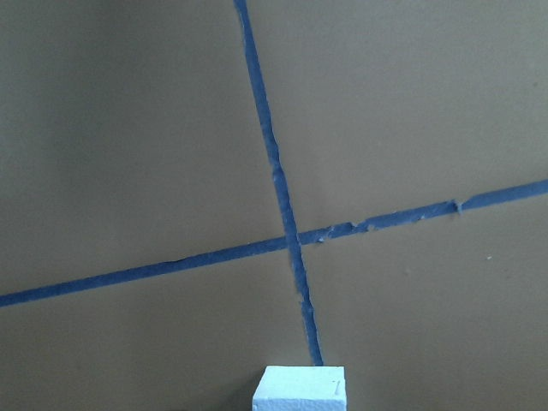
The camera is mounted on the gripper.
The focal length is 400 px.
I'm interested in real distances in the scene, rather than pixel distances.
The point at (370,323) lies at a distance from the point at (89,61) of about 31.9 centimetres.
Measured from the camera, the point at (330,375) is 28.5 centimetres away.
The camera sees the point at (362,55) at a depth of 31.0 centimetres.
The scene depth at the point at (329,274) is 30.8 centimetres.
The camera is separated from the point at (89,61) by 34.1 centimetres.
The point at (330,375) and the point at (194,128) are 21.8 centimetres apart.
